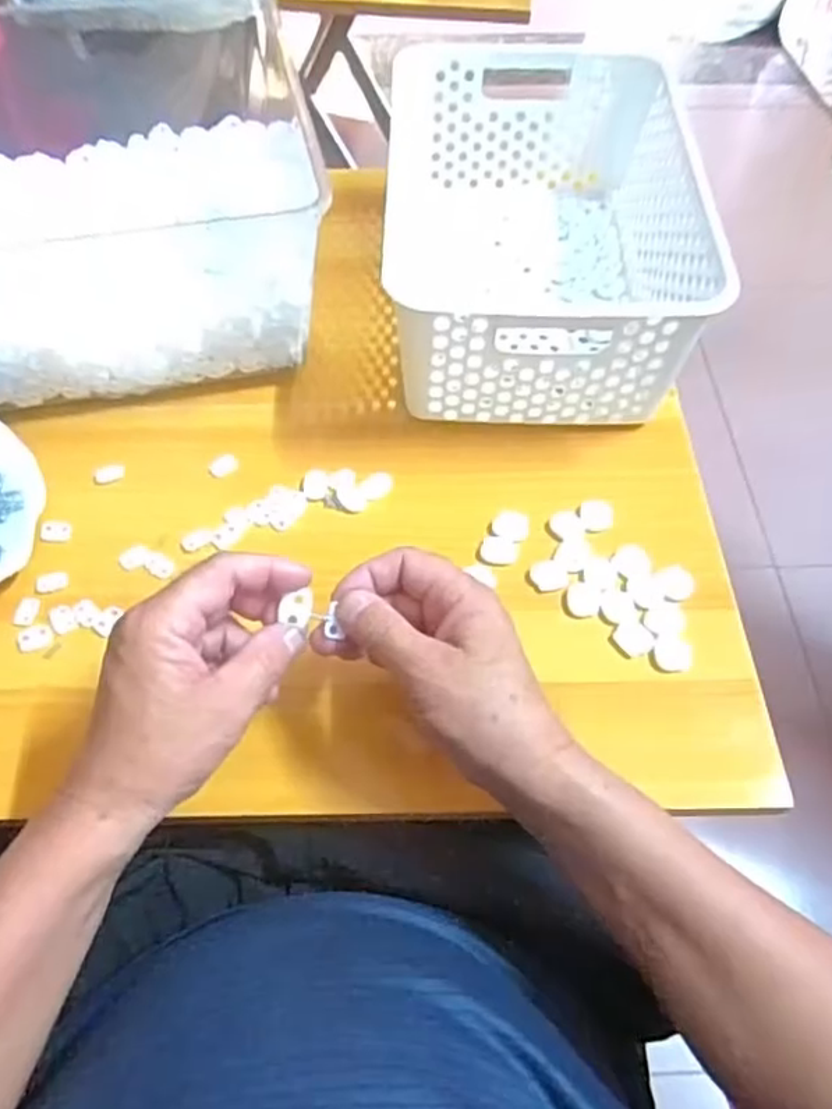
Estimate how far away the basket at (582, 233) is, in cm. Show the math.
Opposite edges: (561, 44), (561, 425)
Actual size ≈ 28.0 cm
Size in the image = 425 − 44 = 381 px
Focal length ≈ 790 px
Distance = focal length × actual size / size in the image = 790 × 28.0 / 381 = 58.1 cm
